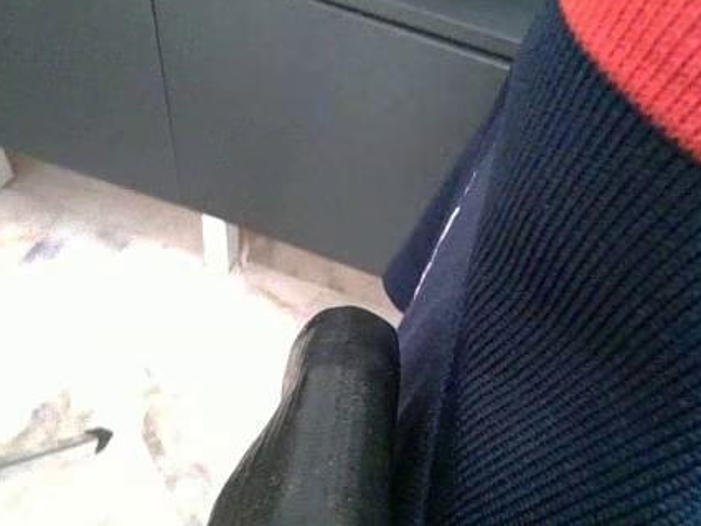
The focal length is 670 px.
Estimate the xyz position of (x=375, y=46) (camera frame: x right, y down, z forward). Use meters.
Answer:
(0.022, -0.176, 0.551)

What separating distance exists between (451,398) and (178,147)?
725 millimetres

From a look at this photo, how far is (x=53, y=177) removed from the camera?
1.121 metres

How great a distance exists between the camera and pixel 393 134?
61.1 cm

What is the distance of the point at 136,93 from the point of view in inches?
27.89

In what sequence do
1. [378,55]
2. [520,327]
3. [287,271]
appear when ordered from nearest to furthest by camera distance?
1. [520,327]
2. [378,55]
3. [287,271]

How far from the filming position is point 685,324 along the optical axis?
0.052 metres

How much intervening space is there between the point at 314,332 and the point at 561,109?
4.3 cm

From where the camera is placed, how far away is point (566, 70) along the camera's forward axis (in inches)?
2.34

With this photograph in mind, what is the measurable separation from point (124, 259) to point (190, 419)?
11.41 inches

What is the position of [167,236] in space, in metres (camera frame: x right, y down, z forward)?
(-0.281, -0.040, 1.065)

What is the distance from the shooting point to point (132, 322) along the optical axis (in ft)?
3.160

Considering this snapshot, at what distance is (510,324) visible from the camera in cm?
6.0

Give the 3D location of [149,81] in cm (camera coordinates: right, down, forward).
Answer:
(-19.6, -17.8, 68.6)

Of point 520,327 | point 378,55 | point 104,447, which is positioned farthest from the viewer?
point 104,447

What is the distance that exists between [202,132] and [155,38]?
4.24 inches

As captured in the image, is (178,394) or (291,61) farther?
(178,394)

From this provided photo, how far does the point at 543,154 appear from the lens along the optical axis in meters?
0.060

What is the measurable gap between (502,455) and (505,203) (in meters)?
0.023

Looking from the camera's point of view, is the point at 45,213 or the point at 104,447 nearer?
the point at 104,447

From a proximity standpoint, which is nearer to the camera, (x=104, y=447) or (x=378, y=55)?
(x=378, y=55)

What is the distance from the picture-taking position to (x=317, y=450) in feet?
0.204

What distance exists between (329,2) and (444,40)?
0.098 metres
